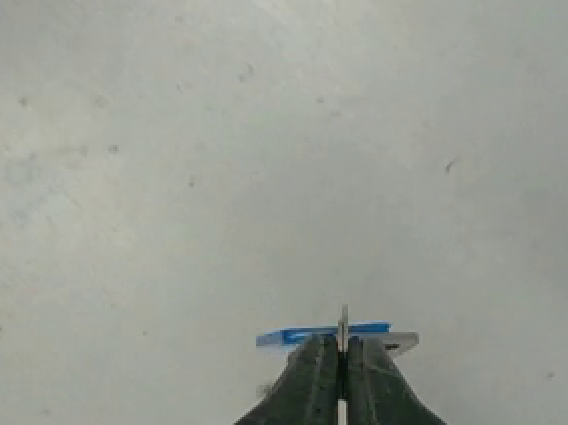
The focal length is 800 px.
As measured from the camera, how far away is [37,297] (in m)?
0.380

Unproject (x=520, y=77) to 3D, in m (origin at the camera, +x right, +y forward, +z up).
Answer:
(0.107, 0.354, 0.061)

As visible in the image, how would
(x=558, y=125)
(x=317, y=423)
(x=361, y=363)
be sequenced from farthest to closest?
(x=558, y=125)
(x=361, y=363)
(x=317, y=423)

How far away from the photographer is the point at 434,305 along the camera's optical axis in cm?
37.0

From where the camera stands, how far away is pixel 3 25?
36.4 centimetres

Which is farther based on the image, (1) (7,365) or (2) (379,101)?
(1) (7,365)

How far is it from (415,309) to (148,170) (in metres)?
0.139

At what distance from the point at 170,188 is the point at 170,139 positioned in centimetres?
2.2

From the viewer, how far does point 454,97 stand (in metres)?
0.357

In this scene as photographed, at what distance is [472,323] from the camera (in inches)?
14.55

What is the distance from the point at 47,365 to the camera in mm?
384

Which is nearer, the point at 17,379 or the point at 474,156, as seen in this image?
the point at 474,156

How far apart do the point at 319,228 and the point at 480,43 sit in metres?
0.111

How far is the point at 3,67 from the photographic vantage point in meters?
0.366

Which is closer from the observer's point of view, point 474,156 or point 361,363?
point 361,363

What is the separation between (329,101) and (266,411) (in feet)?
0.882

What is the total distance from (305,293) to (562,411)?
139 mm

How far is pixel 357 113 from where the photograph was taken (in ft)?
1.182

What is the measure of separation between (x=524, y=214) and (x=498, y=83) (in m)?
0.061

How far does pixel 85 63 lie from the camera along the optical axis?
364mm

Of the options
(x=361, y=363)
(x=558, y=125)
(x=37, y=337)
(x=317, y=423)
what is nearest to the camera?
(x=317, y=423)

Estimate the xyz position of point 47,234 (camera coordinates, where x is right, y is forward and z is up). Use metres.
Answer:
(-0.108, 0.375, -0.011)

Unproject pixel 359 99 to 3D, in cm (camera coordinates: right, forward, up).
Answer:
(3.5, 35.9, 5.1)
